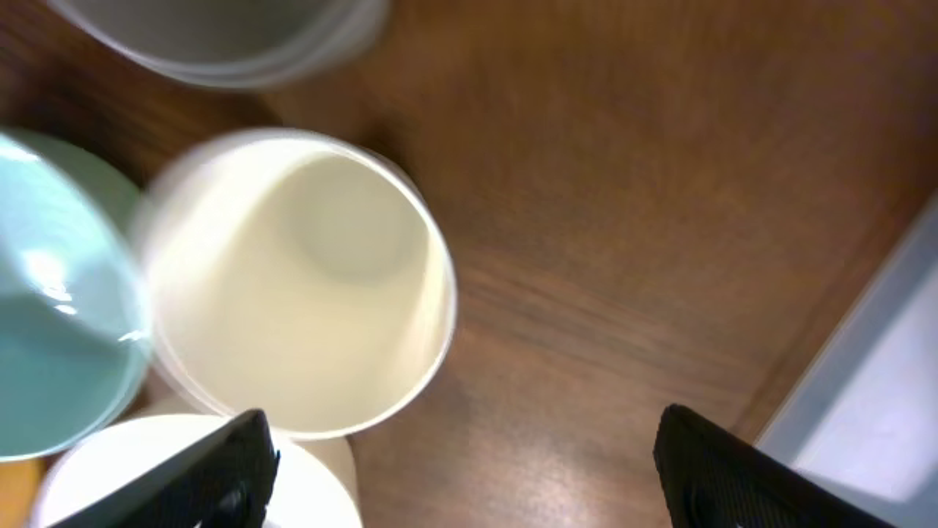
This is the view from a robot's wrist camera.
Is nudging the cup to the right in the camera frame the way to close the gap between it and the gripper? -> yes
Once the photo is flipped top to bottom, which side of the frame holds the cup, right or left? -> left
